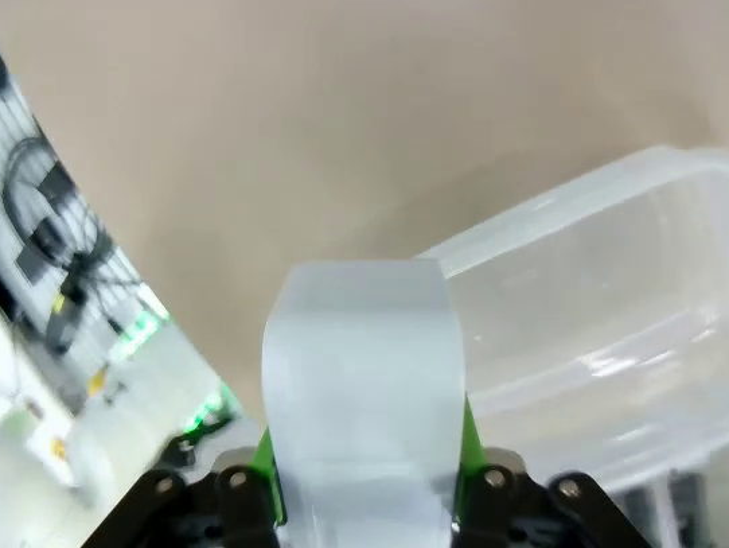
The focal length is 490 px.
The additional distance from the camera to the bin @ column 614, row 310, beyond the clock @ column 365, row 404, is 244 millimeters.
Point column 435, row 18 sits 286 millimeters from the camera.
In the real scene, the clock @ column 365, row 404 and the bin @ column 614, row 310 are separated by 312 millimeters, point to point.
